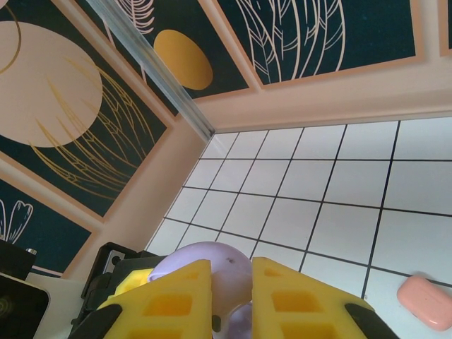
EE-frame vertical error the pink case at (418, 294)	down 8.5 inches
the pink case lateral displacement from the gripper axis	right 9.3 inches
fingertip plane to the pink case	6.7 inches
